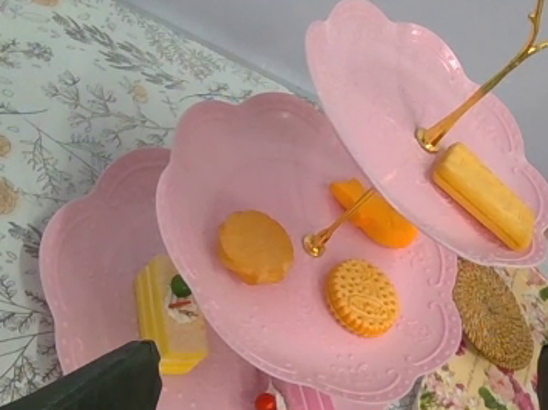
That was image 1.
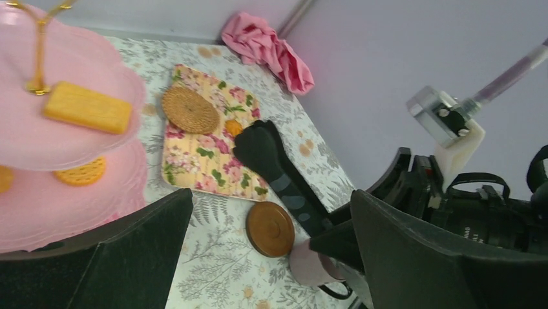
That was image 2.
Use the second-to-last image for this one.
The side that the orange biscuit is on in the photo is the right.
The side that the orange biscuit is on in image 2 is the left.
